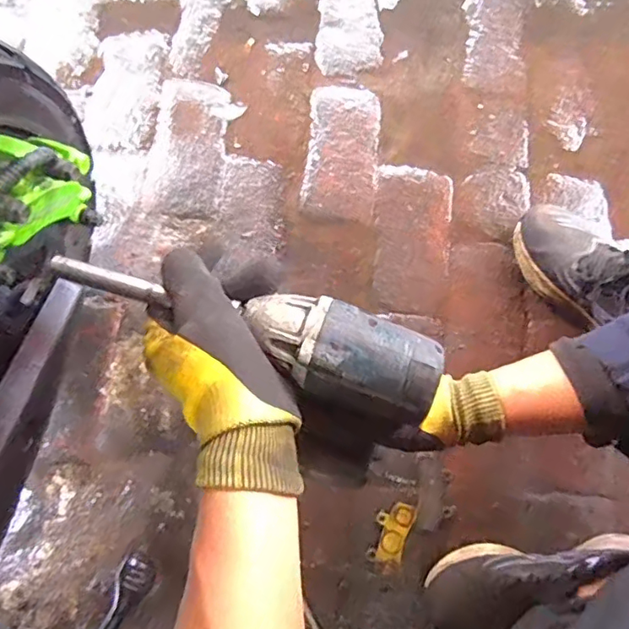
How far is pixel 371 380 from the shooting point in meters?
0.329

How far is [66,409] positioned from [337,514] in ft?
1.128

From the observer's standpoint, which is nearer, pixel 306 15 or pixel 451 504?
pixel 451 504

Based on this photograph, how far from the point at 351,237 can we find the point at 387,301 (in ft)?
0.311

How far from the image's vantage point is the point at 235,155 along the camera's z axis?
0.704m

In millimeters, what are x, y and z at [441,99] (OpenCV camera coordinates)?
(176, -296, 707)

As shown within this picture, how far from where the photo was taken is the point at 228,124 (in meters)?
0.712

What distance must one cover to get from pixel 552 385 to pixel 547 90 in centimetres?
49.4

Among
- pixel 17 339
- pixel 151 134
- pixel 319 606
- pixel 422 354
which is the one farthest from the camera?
pixel 151 134

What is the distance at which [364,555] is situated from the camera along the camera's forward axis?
24.89 inches

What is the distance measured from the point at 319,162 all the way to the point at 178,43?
271 mm

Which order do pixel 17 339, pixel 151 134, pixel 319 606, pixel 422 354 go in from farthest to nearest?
pixel 151 134
pixel 319 606
pixel 17 339
pixel 422 354

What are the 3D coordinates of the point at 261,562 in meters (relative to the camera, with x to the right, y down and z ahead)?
(-0.028, 0.131, 0.300)

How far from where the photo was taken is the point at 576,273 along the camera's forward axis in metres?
0.582

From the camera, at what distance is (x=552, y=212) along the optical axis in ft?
2.004

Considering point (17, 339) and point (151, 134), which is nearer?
point (17, 339)

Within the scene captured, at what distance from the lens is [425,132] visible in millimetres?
702

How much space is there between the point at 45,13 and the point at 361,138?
0.487 m

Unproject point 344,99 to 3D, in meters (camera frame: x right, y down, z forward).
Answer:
(0.041, -0.296, 0.711)

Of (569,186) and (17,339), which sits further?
(569,186)

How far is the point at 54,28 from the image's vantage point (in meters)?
0.735

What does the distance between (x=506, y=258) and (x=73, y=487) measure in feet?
1.936

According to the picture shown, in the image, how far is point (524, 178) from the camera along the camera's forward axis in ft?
2.249
